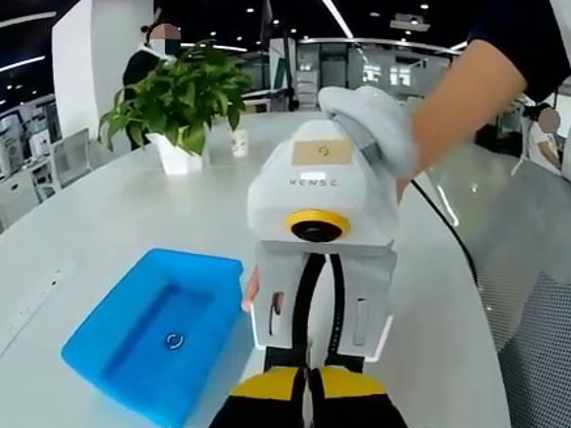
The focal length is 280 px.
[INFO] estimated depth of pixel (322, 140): 11.6 cm
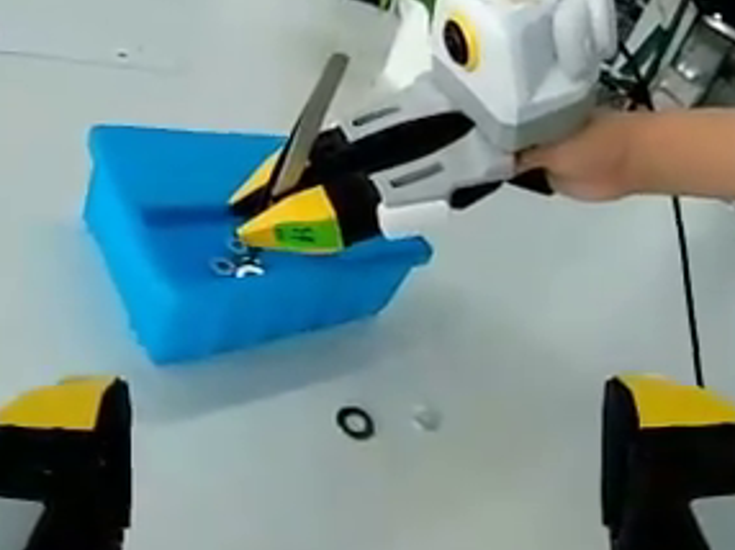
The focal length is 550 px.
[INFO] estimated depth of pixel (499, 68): 21.1 cm
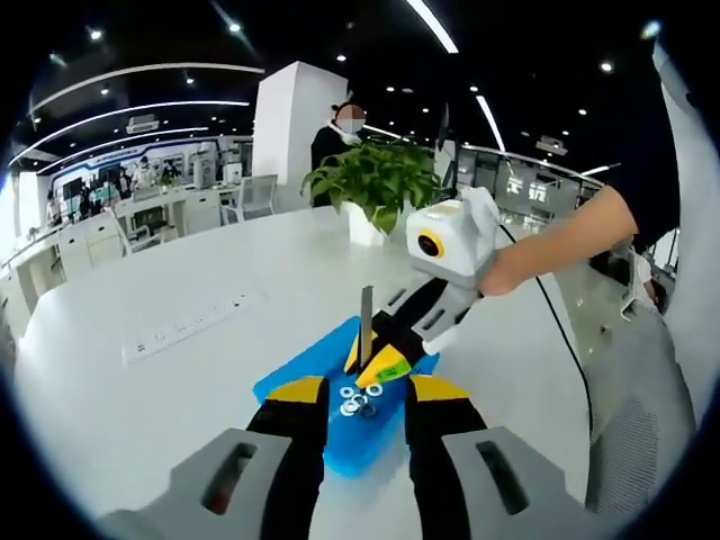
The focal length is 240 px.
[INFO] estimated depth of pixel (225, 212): 220.4 cm
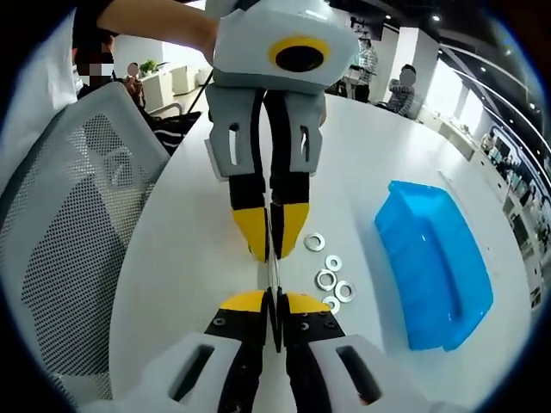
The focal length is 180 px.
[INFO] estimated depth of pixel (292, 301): 9.7 cm
